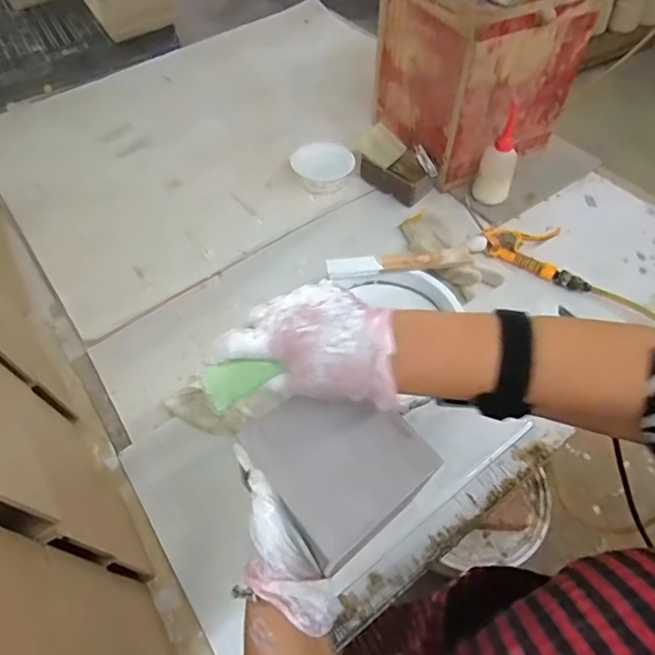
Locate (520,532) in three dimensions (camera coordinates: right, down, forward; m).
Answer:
(0.362, 0.383, 0.943)

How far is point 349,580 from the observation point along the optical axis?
560mm

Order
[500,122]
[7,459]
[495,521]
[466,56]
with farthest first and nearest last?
[495,521]
[500,122]
[466,56]
[7,459]

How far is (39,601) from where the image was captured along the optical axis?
0.340 meters

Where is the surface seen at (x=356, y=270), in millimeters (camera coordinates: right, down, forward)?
(41, -81, 694)

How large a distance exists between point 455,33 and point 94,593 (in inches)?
31.90

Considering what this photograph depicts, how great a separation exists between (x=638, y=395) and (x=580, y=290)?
1.725 ft

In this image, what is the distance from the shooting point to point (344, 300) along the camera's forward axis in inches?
13.89

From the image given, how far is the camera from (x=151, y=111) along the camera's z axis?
1.066m

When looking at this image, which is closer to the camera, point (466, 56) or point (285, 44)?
point (466, 56)

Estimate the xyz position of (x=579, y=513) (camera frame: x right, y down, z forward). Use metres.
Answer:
(0.581, 0.428, 1.156)

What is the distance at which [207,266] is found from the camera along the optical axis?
81.6cm

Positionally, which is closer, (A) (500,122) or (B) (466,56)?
(B) (466,56)

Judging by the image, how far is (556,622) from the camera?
0.836 feet

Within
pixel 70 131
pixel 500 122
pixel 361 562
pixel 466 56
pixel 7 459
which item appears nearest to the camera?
pixel 7 459

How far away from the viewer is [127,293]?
799mm

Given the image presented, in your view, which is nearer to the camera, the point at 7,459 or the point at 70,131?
the point at 7,459

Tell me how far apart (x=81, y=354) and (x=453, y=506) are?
56.5cm

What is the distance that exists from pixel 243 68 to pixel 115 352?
0.761 metres

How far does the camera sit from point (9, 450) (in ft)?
1.273

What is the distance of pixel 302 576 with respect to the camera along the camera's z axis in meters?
0.356

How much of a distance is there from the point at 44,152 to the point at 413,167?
2.425ft

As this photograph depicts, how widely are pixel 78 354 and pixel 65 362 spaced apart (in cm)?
2.1
